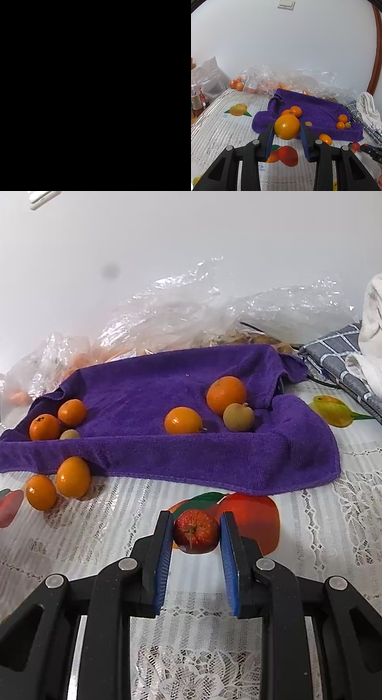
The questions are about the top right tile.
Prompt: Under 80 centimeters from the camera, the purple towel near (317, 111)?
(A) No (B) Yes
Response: B

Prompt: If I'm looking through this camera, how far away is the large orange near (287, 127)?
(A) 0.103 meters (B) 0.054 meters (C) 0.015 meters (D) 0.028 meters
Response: A

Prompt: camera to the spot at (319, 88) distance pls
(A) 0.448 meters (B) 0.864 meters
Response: A

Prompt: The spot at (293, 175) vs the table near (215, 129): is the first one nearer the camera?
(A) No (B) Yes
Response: B

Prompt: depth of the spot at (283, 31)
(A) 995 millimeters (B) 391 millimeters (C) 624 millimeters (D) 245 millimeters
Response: B

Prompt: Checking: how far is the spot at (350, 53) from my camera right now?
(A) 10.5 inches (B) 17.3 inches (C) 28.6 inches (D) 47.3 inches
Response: B

